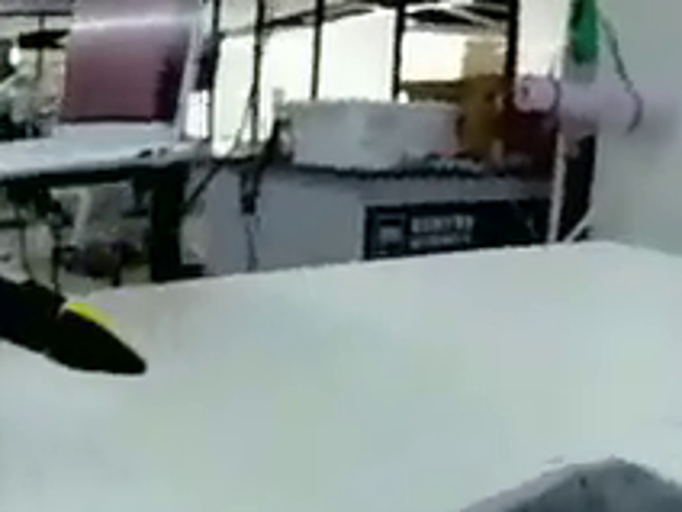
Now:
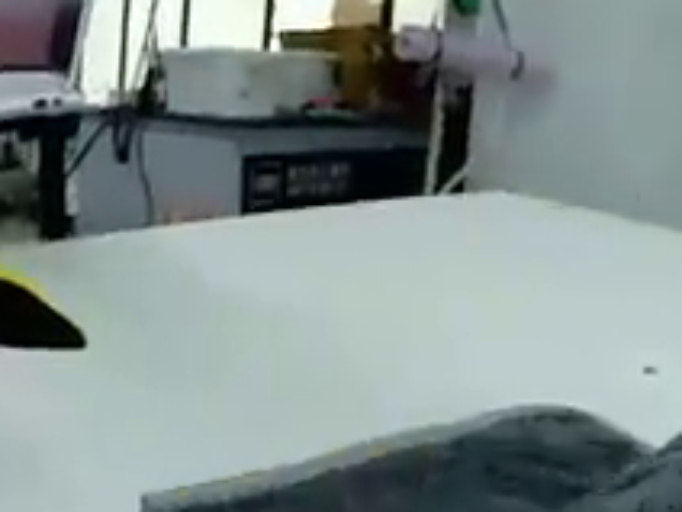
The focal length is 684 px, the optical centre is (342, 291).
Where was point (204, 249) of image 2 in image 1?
[303, 292]
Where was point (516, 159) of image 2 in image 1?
[639, 211]
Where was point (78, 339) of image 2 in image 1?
[140, 366]
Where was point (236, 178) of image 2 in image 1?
[359, 229]
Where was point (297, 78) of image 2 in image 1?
[420, 129]
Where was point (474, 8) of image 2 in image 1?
[591, 56]
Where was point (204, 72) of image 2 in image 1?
[331, 123]
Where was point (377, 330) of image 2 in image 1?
[453, 371]
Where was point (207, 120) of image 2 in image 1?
[333, 171]
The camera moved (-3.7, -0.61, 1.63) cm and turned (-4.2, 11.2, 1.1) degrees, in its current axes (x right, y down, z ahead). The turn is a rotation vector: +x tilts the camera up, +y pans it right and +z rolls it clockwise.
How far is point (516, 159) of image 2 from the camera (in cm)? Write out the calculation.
Match in image 1: (639, 211)
Lens distortion: too large to triangulate
Estimated depth ≈ 268.3 cm
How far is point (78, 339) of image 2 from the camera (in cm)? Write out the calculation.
Match in image 1: (140, 366)
Lens distortion: too large to triangulate
Estimated depth ≈ 25.8 cm
